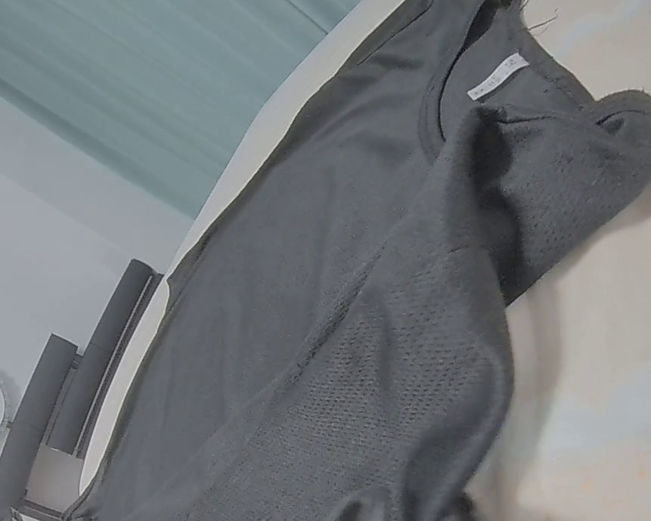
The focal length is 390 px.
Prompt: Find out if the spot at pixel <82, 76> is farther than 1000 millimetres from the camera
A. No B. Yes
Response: B.

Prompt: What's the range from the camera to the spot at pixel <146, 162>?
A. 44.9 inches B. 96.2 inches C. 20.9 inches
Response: B.

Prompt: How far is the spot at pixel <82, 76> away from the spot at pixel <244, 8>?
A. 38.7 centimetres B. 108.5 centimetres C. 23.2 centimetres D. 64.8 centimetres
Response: B.

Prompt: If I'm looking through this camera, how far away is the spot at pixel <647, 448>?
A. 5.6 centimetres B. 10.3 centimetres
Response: A.

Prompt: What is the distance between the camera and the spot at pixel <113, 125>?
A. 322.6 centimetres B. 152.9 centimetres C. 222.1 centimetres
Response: C.

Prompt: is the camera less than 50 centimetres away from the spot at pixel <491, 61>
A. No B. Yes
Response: B.

